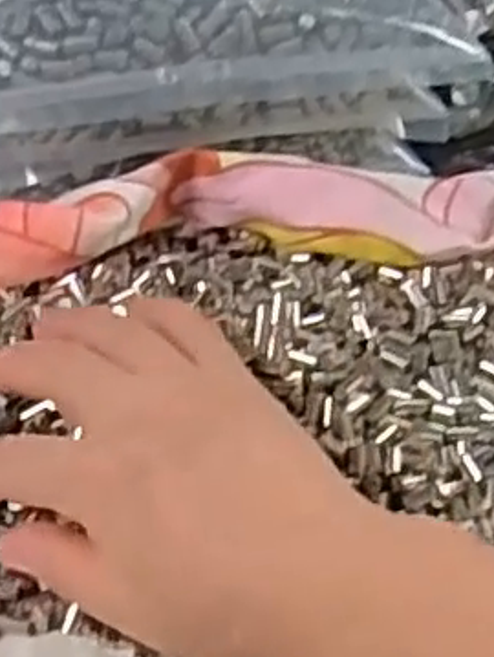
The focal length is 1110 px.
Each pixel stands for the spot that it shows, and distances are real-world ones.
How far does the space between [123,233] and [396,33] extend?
0.406ft

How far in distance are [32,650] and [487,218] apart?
24.5cm

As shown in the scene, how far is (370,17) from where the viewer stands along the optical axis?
0.415 meters

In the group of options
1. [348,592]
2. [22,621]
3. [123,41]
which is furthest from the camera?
[123,41]

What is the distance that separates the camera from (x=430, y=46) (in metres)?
0.421

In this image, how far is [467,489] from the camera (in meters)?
0.373

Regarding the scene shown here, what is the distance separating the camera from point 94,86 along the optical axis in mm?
389

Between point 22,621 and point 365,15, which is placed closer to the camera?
point 22,621

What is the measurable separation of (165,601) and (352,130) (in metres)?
0.231

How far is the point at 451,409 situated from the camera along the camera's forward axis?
1.272 ft

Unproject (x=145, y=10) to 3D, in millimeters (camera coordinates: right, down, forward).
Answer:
(-35, -109, 386)

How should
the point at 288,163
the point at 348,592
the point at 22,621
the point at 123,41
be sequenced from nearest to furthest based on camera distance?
1. the point at 348,592
2. the point at 22,621
3. the point at 123,41
4. the point at 288,163

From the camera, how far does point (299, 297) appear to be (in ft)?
1.322

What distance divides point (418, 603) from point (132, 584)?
77 mm

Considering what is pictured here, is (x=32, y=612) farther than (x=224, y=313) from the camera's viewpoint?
No

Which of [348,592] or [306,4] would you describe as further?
[306,4]

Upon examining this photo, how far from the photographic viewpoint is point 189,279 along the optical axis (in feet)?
1.316

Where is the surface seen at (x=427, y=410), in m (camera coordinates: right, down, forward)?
(0.061, 0.028, 0.384)

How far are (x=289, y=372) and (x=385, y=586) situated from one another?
10.7cm

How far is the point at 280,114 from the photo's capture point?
43.0cm

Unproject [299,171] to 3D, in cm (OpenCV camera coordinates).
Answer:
(1.9, -5.9, 42.1)

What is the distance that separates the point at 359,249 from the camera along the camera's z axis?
0.428 meters
